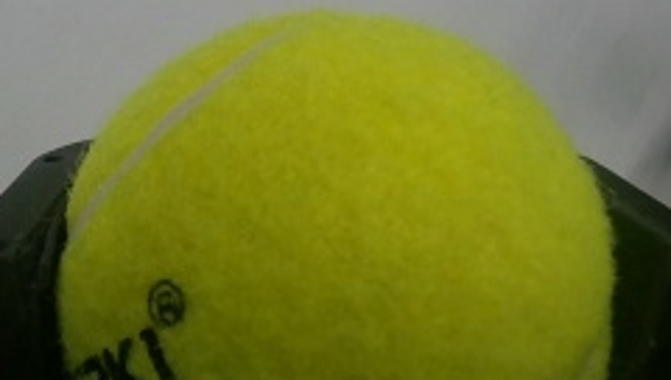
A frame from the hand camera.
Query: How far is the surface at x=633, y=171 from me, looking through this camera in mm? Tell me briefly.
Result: 295mm.
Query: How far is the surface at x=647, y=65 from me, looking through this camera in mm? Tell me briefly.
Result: 316mm.
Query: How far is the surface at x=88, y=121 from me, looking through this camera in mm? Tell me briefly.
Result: 189mm.
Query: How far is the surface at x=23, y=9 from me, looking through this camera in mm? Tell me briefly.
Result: 187mm.
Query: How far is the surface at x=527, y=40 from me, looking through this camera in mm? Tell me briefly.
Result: 286mm.
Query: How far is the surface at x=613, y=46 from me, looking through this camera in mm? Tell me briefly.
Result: 309mm.
